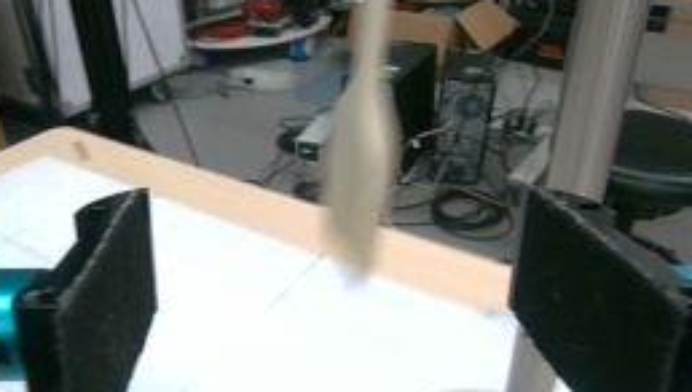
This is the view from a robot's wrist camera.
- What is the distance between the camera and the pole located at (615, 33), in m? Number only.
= 0.181
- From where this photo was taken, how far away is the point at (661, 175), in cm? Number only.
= 105.5
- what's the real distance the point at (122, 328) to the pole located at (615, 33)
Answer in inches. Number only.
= 6.4
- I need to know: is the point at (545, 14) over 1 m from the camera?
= yes
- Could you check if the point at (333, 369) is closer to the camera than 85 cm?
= yes
